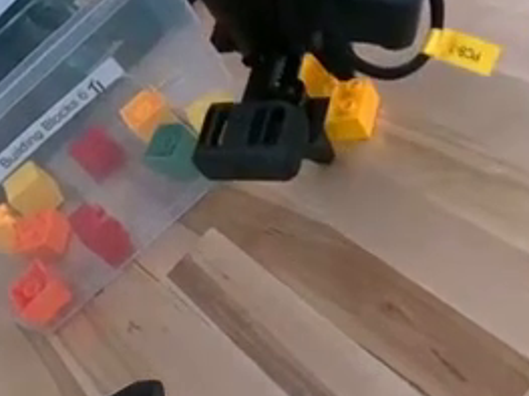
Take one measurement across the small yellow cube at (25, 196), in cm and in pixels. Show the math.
Real span ≈ 2.7 cm
Edges: (13, 208), (49, 176)
Span in the image = √((49 − 13)² + (208 − 176)²) = 48 px
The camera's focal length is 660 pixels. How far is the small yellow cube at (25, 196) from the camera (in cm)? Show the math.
Depth = focal length × real span ÷ span in the image = 660 × 2.7 ÷ 48 = 37.1 cm
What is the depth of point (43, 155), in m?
0.355
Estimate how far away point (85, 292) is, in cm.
44.2
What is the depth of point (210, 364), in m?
0.377
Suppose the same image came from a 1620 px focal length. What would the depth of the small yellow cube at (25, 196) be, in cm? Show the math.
Depth = focal length × real span ÷ span in the image = 1620 × 2.7 ÷ 48 = 91.1 cm
